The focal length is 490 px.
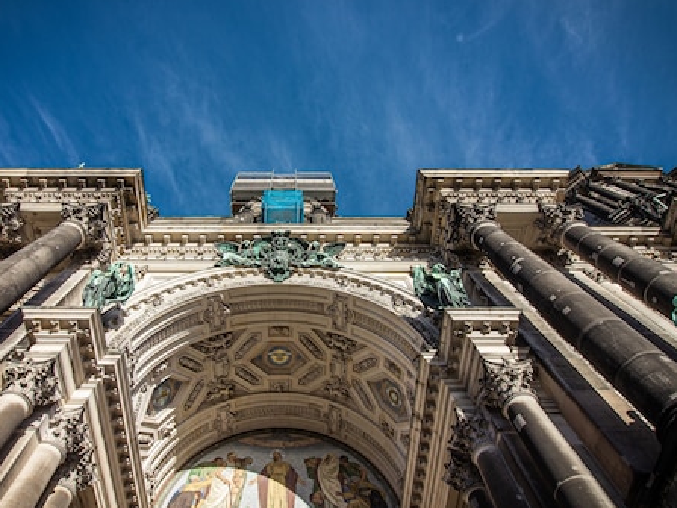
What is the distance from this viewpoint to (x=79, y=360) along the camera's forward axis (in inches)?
359

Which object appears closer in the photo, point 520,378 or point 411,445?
point 520,378

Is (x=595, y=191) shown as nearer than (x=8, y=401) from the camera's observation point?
No

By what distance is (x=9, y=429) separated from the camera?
700 cm

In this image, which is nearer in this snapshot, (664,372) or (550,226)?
(664,372)

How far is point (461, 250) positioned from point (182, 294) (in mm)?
7968

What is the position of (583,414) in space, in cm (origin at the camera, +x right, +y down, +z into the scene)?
(418, 277, 892)

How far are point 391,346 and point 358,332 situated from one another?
130 cm

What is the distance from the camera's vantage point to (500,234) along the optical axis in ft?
42.0

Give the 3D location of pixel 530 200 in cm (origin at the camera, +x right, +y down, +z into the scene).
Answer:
(553, -153, 1504)

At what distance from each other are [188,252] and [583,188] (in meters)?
23.8

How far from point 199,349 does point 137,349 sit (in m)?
2.60

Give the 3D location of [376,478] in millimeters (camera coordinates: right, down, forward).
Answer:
(1078, 6576, 14532)

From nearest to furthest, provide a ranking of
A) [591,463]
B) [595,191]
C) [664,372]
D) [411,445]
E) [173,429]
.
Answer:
1. [664,372]
2. [591,463]
3. [411,445]
4. [173,429]
5. [595,191]

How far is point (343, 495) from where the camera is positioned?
13789 millimetres

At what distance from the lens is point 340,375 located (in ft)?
49.3

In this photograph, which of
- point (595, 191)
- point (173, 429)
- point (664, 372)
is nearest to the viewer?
point (664, 372)

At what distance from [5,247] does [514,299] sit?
1403cm

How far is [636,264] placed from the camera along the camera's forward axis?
10473mm

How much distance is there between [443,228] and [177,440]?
1002 centimetres

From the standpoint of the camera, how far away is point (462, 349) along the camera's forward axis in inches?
393

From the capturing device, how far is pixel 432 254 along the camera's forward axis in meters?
15.9

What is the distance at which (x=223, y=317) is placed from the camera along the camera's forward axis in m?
13.9
